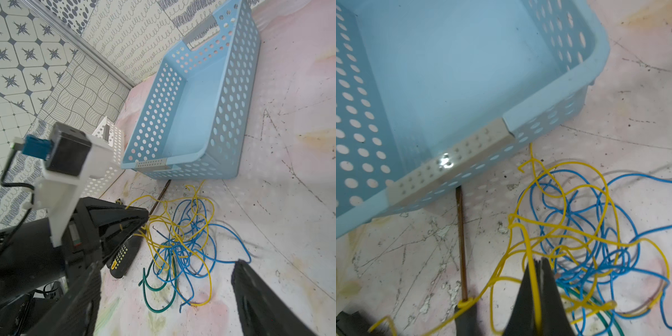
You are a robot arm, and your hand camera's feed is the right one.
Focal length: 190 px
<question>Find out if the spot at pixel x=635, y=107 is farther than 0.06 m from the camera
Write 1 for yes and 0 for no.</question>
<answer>1</answer>
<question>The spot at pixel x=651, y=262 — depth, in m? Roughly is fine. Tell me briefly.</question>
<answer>It's roughly 0.13 m from the lens.</answer>
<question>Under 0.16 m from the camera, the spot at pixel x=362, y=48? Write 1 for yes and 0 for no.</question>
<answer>0</answer>
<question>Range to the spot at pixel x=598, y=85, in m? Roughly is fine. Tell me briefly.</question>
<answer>About 0.16 m.</answer>
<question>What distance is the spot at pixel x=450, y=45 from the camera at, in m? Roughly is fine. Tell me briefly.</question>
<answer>0.22 m from the camera.</answer>
